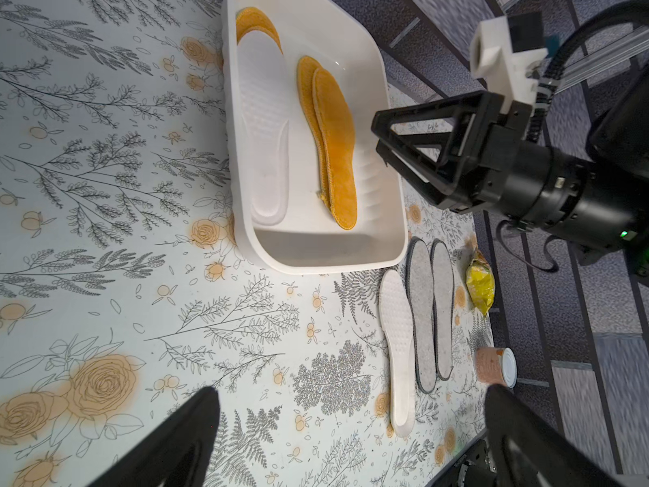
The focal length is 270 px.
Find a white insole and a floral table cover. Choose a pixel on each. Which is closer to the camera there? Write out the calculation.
White insole: at (264, 85), depth ≈ 32.3 cm
Floral table cover: at (115, 305), depth ≈ 22.9 cm
Compare the depths: 22.9 < 32.3
Closer to the camera: floral table cover
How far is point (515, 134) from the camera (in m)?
0.18
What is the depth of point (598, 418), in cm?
60.1
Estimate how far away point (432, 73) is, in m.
0.64
